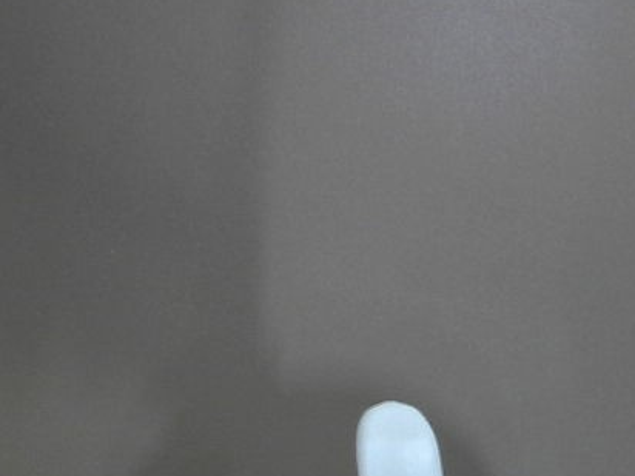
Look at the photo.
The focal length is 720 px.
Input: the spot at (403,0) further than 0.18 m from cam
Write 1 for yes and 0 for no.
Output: 1
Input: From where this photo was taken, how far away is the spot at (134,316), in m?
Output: It's roughly 0.213 m from the lens.
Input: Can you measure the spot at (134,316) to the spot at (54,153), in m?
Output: 0.052 m or so.
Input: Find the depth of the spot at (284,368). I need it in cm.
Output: About 22.0 cm.
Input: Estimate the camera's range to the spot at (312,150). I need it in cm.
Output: Looks like 22.4 cm.
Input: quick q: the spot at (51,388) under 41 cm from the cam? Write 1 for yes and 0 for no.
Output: 1
